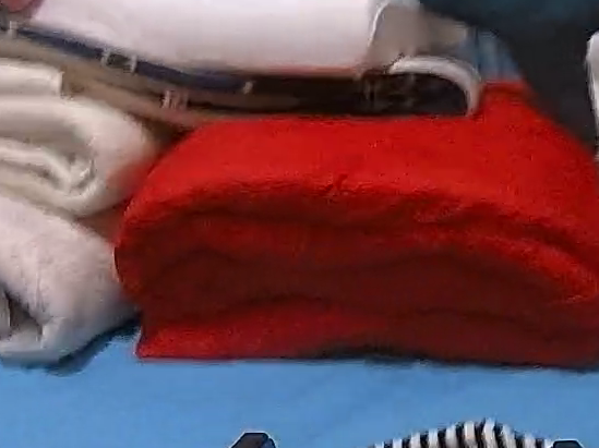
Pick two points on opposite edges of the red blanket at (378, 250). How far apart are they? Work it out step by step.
Physical span ≈ 25.3 cm
Endpoints: (377, 349), (381, 120)
Span in pixels = √((381 − 377)² + (349 − 120)²) = 229 px
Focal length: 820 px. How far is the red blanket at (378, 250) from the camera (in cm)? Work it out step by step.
Distance from the camera = focal length × physical span ÷ span in pixels = 820 × 25.3 ÷ 229 = 90.6 cm
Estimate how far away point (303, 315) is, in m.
0.91
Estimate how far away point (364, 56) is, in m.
0.89
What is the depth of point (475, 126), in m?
0.92
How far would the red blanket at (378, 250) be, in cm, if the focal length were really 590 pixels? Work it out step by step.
Distance from the camera = focal length × physical span ÷ span in pixels = 590 × 25.3 ÷ 229 = 65.2 cm
